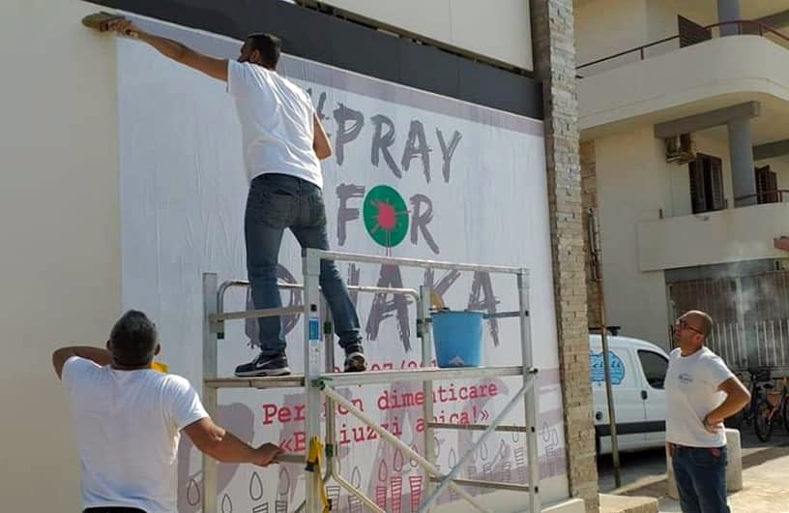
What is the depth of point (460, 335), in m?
4.82
